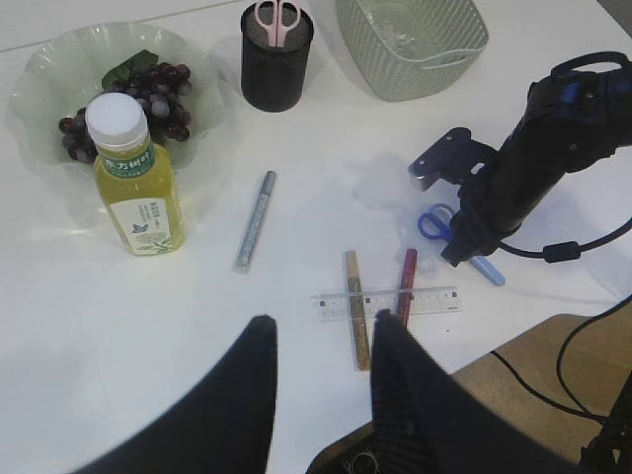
At what distance from the camera does point (501, 255) appear, in inches? Just the number. 23.0
What's the z-distance of point (273, 66) from the camera, in inches? Just the number. 21.7
What is the direct line distance between point (356, 321) and point (550, 208), in inches? Just the number. 12.0
At what distance from the camera does point (94, 133) appear, in inches? Just the number. 13.5
How far away does point (368, 182) sit from the point where this was shot, in inches? Just the number. 23.6
Give me the range from the camera to point (550, 208). Use inches. Just the number. 24.6
